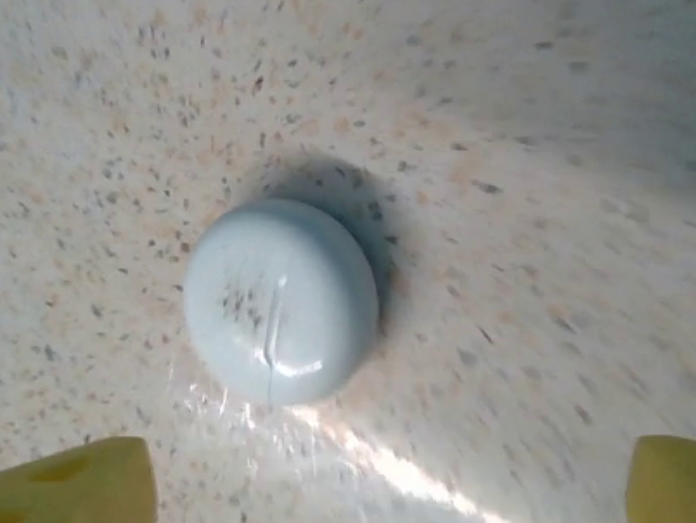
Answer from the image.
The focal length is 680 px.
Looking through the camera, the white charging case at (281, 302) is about 15.2 cm away.
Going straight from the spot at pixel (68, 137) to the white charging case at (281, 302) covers 9.6 cm.
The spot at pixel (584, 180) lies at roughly 13.8 cm from the camera.
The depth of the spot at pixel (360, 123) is 15.9 cm.
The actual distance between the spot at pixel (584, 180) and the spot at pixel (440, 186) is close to 3.2 cm.
